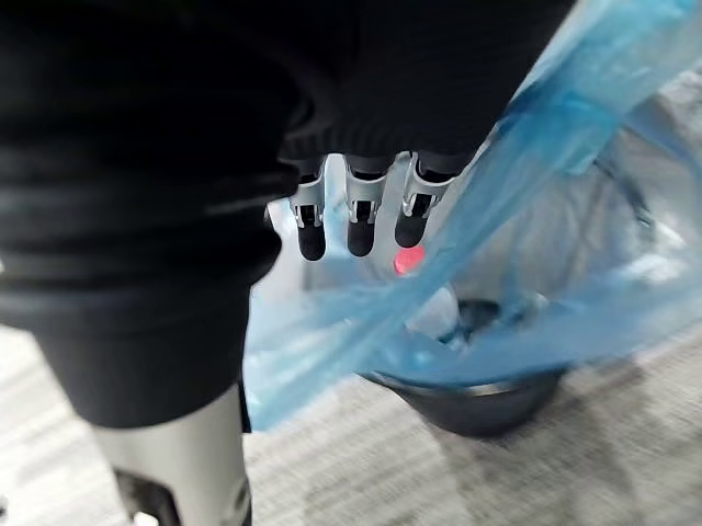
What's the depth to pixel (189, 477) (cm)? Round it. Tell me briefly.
Estimated at 7 centimeters.
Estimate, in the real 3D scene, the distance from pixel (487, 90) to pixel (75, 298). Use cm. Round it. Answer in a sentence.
My estimate is 8 centimeters.
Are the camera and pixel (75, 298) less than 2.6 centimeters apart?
no
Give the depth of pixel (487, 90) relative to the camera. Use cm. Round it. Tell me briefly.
Close to 7 centimeters.
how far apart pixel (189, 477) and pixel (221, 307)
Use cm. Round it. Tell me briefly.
Roughly 4 centimeters.
